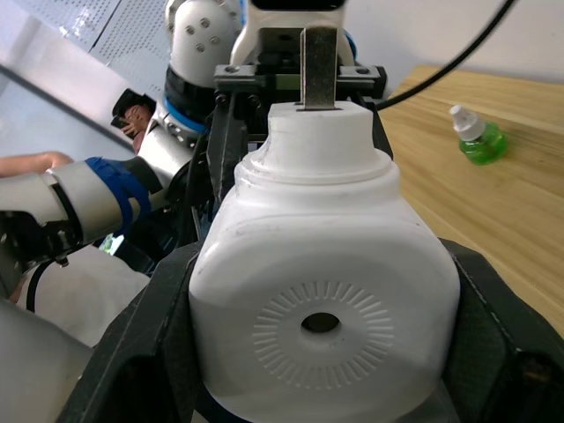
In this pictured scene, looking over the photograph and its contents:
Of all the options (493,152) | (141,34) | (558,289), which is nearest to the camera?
(558,289)

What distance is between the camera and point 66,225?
247 millimetres

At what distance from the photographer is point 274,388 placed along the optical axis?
0.078 metres

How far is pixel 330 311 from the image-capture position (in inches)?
2.83

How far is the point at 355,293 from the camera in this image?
70 mm

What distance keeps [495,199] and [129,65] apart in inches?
41.67

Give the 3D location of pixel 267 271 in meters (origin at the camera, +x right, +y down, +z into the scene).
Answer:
(-0.003, 0.012, 0.066)

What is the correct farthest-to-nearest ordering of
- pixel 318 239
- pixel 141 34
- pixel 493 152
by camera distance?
1. pixel 141 34
2. pixel 493 152
3. pixel 318 239

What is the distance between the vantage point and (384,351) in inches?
2.94

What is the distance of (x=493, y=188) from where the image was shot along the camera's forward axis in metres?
0.386

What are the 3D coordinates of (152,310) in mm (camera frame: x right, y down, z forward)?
(-24, 19, 65)

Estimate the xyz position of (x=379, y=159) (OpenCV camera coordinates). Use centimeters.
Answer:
(2.1, -1.1, 7.3)

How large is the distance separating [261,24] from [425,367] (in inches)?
5.79

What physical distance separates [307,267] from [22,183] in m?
0.259

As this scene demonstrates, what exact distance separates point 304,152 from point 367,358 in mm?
47

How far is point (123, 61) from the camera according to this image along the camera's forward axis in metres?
1.037

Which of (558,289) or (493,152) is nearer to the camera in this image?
(558,289)

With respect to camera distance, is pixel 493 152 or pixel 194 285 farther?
pixel 493 152

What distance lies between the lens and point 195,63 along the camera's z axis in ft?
0.769

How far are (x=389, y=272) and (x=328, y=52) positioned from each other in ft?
0.156

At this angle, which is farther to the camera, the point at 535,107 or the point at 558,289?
the point at 535,107

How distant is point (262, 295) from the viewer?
6.9cm

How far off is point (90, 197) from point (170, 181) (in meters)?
0.061
